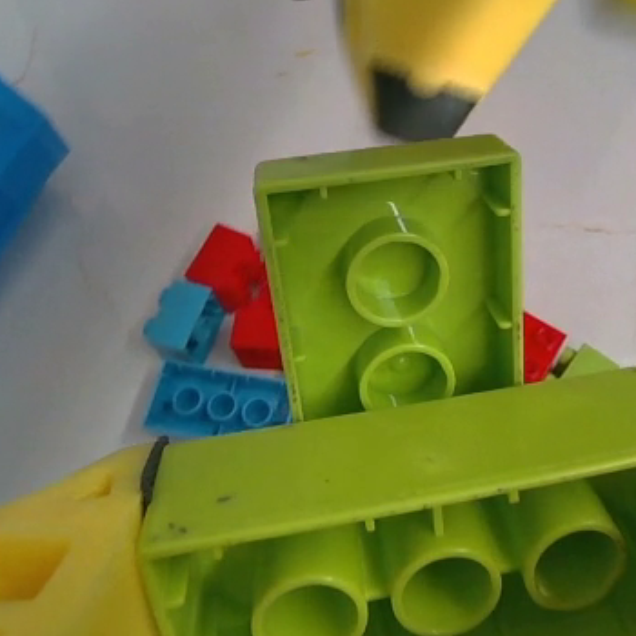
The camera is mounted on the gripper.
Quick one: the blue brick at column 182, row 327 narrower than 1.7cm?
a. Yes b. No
b
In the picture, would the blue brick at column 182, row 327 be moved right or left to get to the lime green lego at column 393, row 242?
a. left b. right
b
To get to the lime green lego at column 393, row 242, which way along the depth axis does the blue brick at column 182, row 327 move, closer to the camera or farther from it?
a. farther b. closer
b
